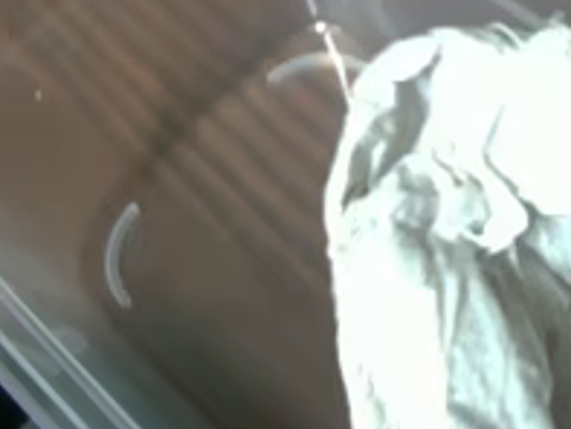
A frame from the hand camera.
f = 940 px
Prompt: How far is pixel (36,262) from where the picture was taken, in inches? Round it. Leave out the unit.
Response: 11

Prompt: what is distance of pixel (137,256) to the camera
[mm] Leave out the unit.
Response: 281

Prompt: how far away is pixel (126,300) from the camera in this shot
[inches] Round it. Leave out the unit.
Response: 11

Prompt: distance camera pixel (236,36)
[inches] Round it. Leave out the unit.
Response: 11

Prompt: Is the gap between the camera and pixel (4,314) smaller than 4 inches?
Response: No.

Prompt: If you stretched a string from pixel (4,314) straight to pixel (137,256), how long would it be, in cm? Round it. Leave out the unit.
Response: 10

